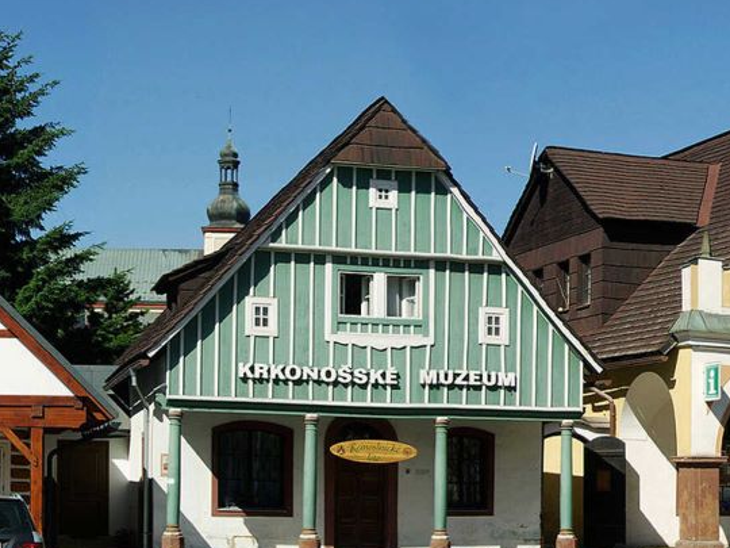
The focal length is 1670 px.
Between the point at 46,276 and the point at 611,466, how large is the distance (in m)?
19.5

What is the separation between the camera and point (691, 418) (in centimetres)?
3165

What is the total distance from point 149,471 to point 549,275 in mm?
12197

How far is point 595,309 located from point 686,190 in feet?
12.2

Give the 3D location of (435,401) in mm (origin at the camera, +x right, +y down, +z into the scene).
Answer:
(1308, 2341, 30717)

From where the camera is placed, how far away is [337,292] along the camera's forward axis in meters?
30.4

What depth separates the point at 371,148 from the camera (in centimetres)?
3013

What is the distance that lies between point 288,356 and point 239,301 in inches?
52.2

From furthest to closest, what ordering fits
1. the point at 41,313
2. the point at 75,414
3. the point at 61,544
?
the point at 41,313 → the point at 61,544 → the point at 75,414

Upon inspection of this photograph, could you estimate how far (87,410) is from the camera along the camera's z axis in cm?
2834

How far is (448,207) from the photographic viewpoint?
102 ft

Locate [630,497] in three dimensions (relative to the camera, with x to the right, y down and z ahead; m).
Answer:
(5.66, 4.75, 35.38)

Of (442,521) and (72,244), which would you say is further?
(72,244)

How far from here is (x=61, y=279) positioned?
161ft

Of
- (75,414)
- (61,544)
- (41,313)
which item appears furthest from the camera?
(41,313)

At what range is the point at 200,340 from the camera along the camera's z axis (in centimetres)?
2948

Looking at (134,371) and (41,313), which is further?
(41,313)

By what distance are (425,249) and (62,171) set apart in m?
21.1

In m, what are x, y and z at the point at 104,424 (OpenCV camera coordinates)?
(-4.96, 2.86, 31.96)

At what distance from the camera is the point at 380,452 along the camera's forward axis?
3051 centimetres

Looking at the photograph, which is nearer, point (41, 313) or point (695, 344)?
point (695, 344)

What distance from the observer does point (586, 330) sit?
3700cm

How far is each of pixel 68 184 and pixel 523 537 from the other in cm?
2141
